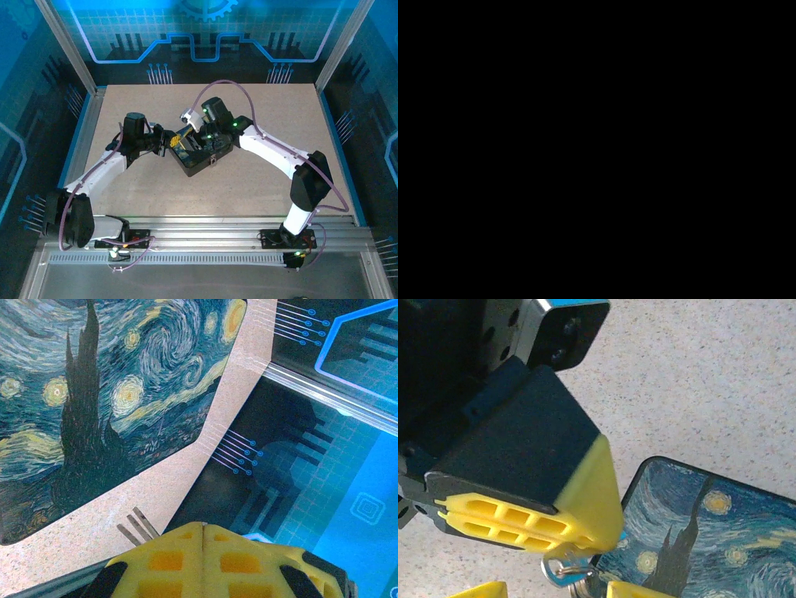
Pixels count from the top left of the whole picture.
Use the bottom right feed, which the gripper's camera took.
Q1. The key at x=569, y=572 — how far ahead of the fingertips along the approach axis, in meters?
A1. 0.015 m

